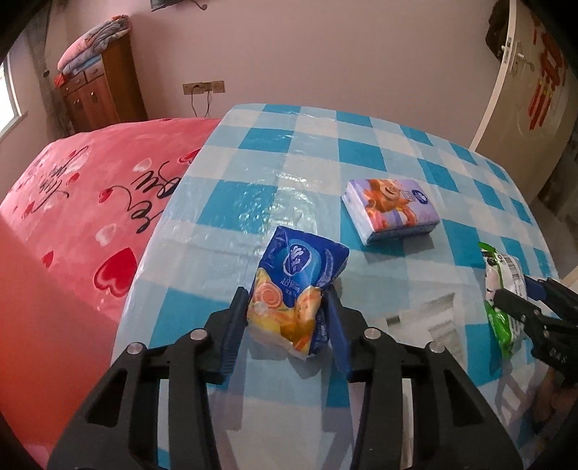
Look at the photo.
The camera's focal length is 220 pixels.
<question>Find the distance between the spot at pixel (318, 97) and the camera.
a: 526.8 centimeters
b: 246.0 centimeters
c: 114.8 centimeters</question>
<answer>c</answer>
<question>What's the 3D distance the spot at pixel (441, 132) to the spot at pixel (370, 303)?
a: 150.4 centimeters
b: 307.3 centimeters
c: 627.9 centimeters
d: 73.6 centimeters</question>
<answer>a</answer>
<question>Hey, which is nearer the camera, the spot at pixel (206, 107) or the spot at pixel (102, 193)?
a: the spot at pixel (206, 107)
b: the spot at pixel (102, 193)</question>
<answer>b</answer>
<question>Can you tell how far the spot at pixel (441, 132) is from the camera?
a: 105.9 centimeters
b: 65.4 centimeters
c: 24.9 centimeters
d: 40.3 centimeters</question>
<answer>a</answer>
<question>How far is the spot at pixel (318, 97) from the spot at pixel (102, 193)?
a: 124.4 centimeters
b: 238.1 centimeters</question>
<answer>a</answer>
